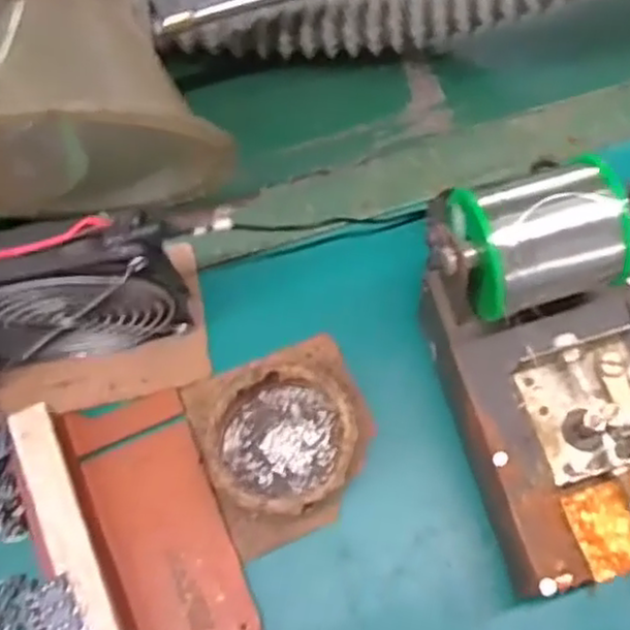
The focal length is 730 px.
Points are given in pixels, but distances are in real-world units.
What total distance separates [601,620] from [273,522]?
0.635 feet

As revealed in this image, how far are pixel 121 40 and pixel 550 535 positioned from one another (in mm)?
360

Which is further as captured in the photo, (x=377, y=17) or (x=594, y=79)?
(x=594, y=79)

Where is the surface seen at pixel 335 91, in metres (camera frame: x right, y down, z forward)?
(0.016, -0.167, 0.542)

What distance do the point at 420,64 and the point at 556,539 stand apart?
1.191 feet

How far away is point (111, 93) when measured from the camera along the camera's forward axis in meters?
0.439

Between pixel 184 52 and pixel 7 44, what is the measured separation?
159 millimetres

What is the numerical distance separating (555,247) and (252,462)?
218 mm

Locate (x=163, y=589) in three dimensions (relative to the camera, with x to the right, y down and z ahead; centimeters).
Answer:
(-8.2, 15.2, 42.0)

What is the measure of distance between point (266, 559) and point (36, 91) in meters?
0.290

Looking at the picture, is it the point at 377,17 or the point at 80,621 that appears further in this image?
the point at 377,17

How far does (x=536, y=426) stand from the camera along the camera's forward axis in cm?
37.2

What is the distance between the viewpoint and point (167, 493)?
0.441 m

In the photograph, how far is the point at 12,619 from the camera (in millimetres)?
421

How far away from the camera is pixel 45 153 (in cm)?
49.7

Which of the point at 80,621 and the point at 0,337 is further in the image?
the point at 0,337

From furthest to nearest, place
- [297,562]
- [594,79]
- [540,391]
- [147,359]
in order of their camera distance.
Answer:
[594,79]
[147,359]
[297,562]
[540,391]

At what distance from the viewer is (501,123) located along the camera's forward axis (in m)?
0.528

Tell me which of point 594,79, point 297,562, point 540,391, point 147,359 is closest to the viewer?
point 540,391

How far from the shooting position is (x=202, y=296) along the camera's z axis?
0.496 m

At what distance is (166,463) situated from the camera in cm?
44.7

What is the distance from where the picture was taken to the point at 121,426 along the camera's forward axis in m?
0.460

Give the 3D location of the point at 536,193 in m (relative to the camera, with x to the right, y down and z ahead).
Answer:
(0.109, -0.060, 0.350)
